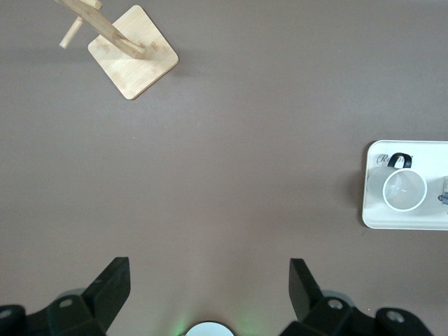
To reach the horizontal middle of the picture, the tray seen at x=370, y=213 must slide left.
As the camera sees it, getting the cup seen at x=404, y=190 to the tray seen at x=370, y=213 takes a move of 7.2 cm left, 6.0 cm down and 2.3 cm forward.
